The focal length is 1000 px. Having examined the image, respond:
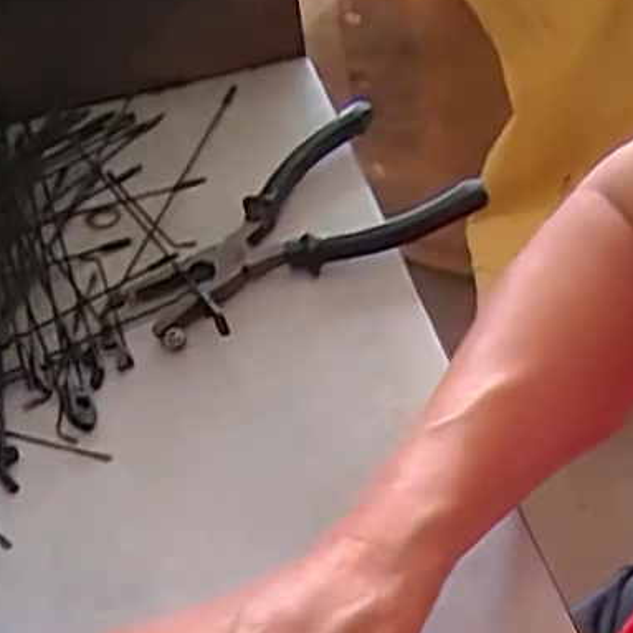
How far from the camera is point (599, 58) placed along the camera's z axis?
3.759 ft

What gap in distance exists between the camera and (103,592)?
385 millimetres

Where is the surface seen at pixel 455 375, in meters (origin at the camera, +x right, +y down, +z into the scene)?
(0.049, 0.021, 0.355)

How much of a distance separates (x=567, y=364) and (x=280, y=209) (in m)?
0.21

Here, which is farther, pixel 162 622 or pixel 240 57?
pixel 240 57

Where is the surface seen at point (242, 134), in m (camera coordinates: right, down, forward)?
(-0.043, -0.105, 0.590)

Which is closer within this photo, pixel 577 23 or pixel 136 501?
pixel 136 501

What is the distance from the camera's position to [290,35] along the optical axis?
3.179ft

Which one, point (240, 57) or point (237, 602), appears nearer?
point (237, 602)

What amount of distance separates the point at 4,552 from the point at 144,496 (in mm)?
60

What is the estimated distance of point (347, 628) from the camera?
25.9 cm

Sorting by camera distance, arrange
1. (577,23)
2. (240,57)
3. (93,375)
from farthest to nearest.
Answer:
(577,23) → (240,57) → (93,375)

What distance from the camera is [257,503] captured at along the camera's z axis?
0.41m

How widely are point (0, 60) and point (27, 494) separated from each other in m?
0.34

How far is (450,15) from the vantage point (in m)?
1.29

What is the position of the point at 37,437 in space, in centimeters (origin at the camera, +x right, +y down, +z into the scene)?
(-12.3, 5.3, 44.0)

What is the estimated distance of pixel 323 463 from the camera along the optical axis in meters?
0.42

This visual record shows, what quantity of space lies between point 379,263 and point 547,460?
0.522 ft

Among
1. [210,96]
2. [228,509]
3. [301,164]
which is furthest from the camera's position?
[210,96]

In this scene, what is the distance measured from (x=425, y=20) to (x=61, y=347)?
91.0 centimetres

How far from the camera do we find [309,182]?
0.54 m

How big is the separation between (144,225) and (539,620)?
0.919 feet

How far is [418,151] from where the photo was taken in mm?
1412
